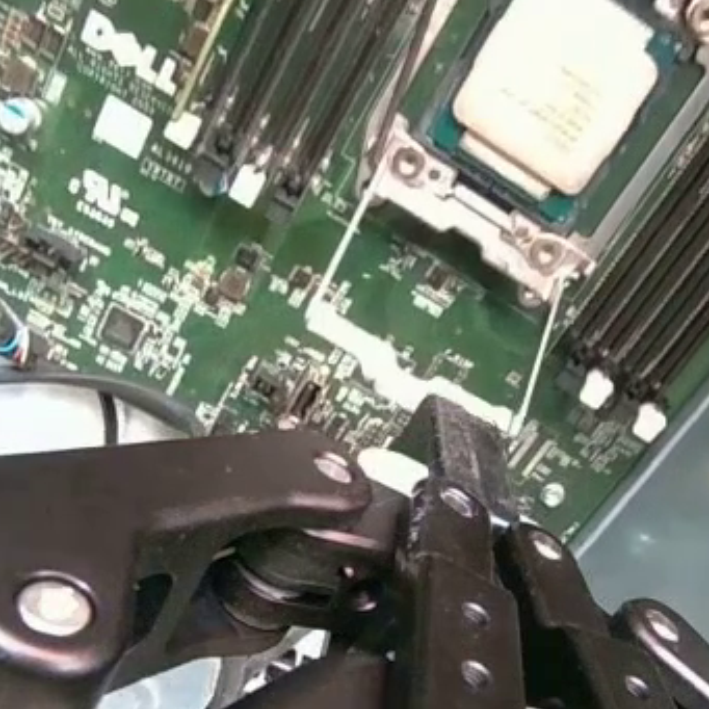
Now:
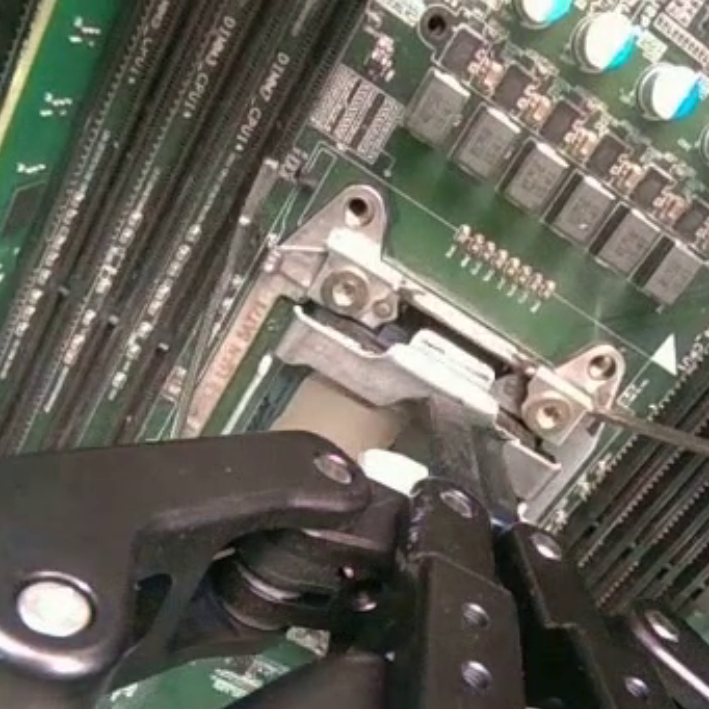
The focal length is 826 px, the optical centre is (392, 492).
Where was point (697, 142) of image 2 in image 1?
out of view
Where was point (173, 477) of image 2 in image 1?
on the gripper
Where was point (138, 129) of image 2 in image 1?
out of view
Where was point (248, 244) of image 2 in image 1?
out of view
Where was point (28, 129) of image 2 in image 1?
out of view
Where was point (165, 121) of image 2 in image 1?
out of view
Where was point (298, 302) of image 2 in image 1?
out of view
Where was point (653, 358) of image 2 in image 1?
out of view
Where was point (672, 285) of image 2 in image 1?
out of view
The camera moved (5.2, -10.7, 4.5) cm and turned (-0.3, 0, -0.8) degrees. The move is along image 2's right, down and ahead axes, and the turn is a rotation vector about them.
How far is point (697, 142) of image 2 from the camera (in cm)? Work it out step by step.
Match in image 1: out of view, so can't triangulate
Depth by eye ~ 14.5 cm
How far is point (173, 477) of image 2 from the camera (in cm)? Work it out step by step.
Match in image 1: it moves with the camera, so can't triangulate
Depth by eye ~ 9.3 cm
